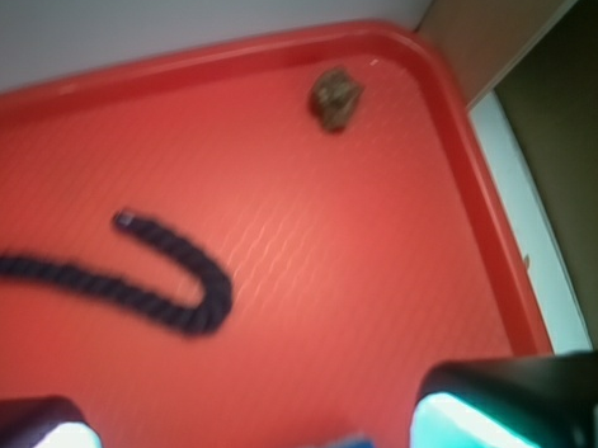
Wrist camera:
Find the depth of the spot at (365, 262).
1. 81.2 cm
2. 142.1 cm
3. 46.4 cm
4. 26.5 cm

4

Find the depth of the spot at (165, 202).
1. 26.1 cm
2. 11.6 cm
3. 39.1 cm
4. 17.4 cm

1

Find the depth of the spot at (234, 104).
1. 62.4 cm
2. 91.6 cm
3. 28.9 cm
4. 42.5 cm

3

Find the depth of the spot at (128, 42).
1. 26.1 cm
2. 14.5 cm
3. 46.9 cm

1

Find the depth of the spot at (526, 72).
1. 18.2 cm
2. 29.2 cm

2

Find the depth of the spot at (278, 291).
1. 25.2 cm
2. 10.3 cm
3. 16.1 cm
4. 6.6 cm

1

